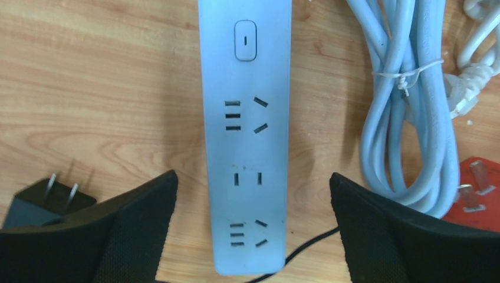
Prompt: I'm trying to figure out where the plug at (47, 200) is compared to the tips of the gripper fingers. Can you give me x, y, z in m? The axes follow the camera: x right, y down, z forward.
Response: [-0.117, 0.014, -0.006]

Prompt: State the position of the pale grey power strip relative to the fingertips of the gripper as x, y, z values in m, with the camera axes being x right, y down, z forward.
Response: [-0.003, -0.073, -0.031]

